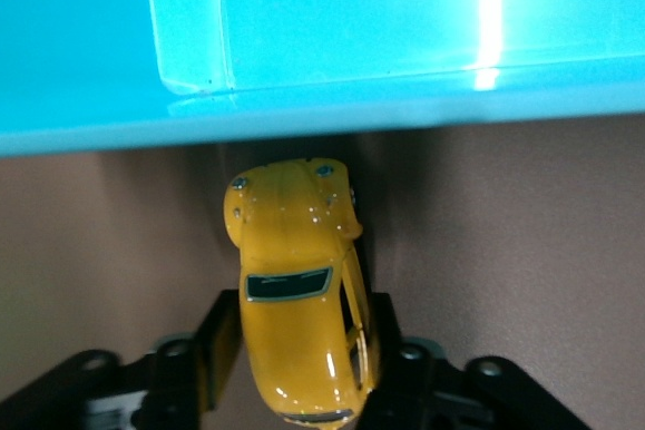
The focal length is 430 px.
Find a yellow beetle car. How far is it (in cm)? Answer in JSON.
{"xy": [294, 226], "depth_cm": 14.6}
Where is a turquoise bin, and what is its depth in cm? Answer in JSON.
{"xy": [145, 20], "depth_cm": 15.9}
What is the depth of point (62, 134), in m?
0.100
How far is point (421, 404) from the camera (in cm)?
8.9
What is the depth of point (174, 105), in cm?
14.9
